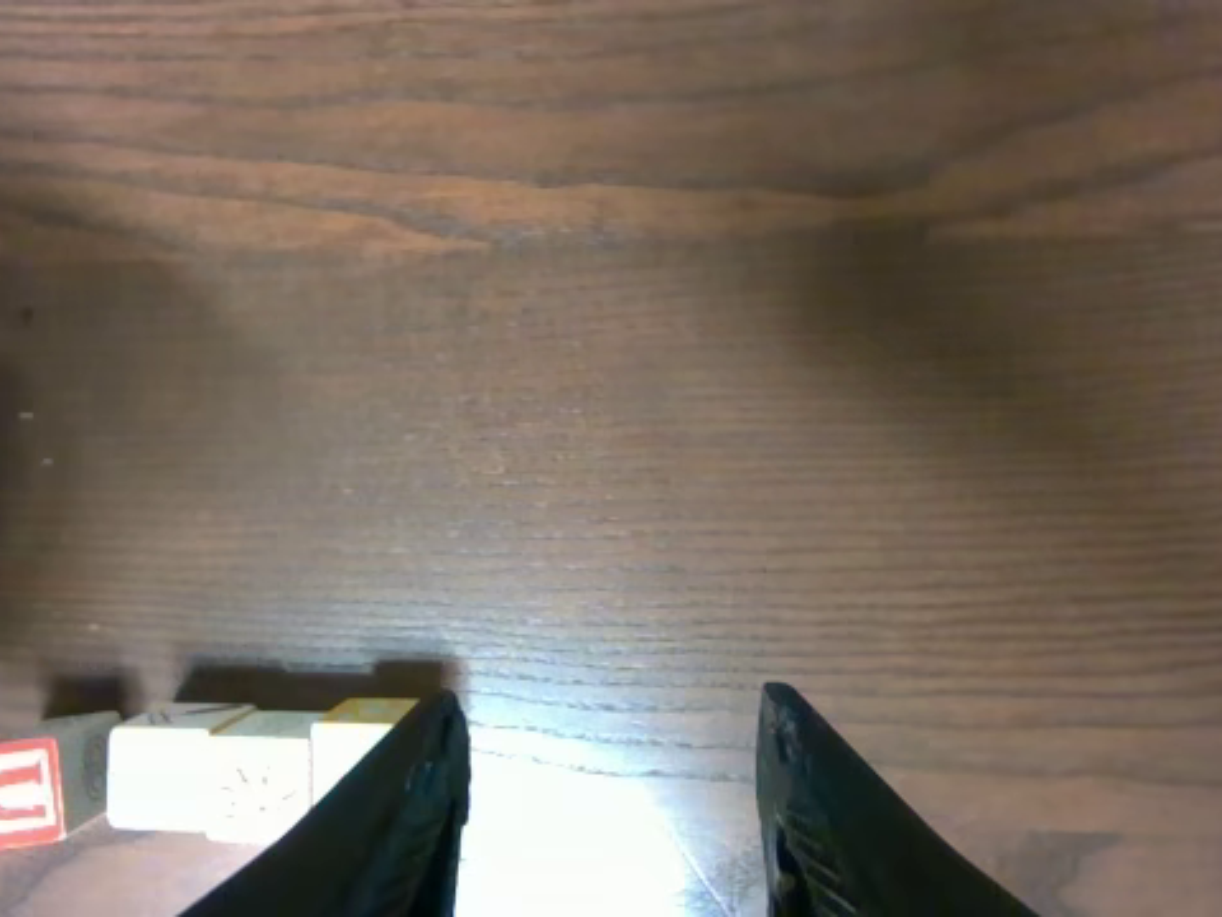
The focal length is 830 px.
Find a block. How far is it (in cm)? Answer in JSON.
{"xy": [34, 775], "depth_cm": 23.9}
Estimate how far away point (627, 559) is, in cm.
25.9
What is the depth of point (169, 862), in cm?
26.7
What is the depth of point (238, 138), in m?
0.278
